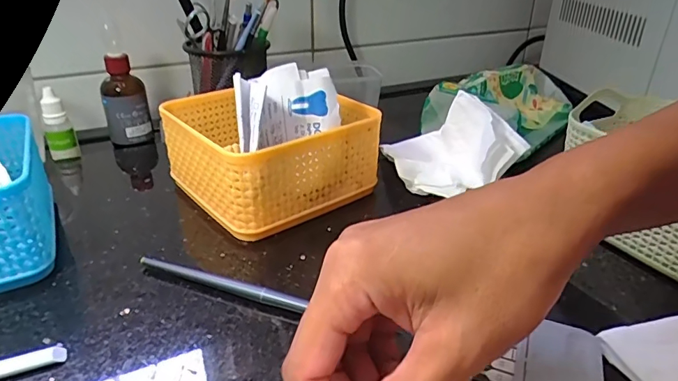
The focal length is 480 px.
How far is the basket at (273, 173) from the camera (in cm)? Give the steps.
Edges: (169, 164), (378, 164)
Physical size ≈ 16.5 cm
Size in the image = 378 − 169 = 209 px
Distance = focal length × physical size / size in the image = 480 × 16.5 / 209 = 37.9 cm
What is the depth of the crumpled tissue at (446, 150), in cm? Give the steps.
Edges: (406, 188), (504, 120)
Physical size ≈ 9.8 cm
Size in the image = √((504 − 406)² + (188 − 120)²) = 119 px
Distance = focal length × physical size / size in the image = 480 × 9.8 / 119 = 39.5 cm
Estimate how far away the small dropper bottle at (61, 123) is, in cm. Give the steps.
Edges: (46, 86), (67, 160)
Physical size ≈ 7.2 cm
Size in the image = √((67 − 46)² + (160 − 86)²) = 77 px
Distance = focal length × physical size / size in the image = 480 × 7.2 / 77 = 44.9 cm
